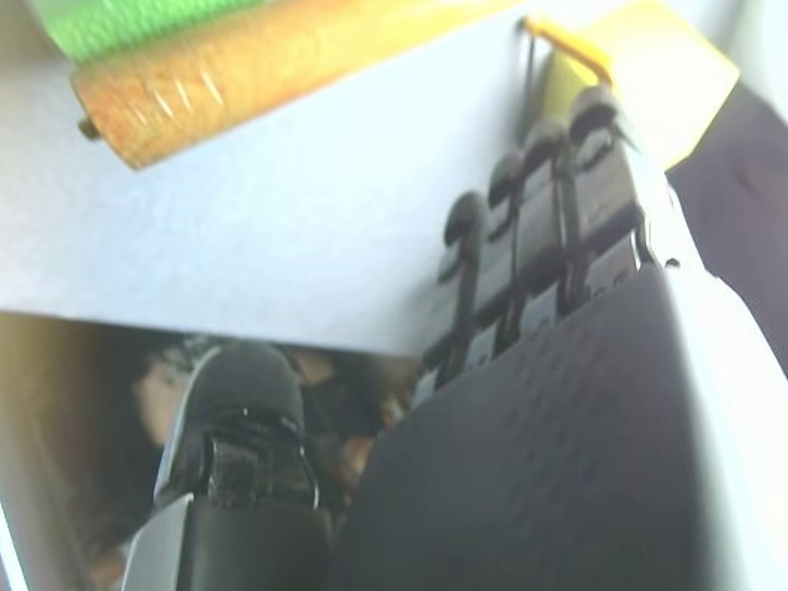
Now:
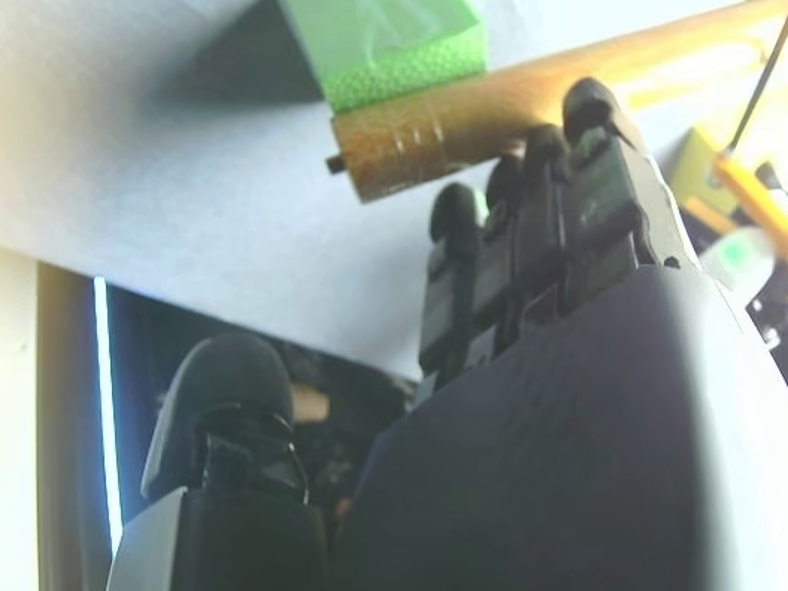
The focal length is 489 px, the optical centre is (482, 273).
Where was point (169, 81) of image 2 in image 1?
out of view
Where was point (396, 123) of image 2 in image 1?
[149, 71]
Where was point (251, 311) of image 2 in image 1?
[95, 303]
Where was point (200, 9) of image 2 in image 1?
out of view
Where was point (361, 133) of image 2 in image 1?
[107, 87]
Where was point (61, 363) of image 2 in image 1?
out of view
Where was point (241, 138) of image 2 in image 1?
[9, 108]
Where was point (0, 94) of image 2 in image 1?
out of view
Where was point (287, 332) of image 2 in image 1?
[148, 318]
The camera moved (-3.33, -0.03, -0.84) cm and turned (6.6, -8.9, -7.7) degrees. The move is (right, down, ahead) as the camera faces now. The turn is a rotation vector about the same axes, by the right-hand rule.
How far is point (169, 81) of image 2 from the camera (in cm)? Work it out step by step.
Match in image 1: out of view, so can't triangulate
Depth by eye ≈ 20.0 cm
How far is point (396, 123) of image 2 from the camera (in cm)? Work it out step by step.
Match in image 1: (149, 71)
Lens distortion: small
Without the rotation = (149, 71) rotated by (-6.6, 8.9, 7.7) degrees = (283, 115)
Parallax in x = 283 − 396 = -113 px
Pixels from centre = 283 − 482 = -199 px
Depth = (focal length × move right − pixels from centre × move ahead) ÷ parallax = (489 × (-3.33) − (-199) × (-0.84)) ÷ (-113) = (-1628.37 − 167.16) ÷ (-113) = -1795.53 ÷ (-113) = 15.9 cm
